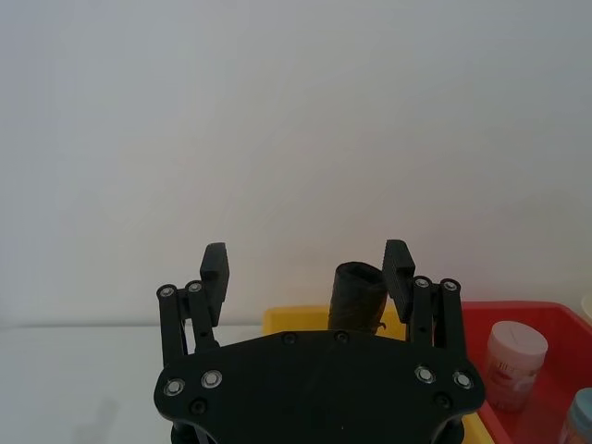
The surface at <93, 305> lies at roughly 21 inches from the camera.
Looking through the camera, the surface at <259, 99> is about 17 inches away.
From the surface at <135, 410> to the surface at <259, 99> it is 15 inches.
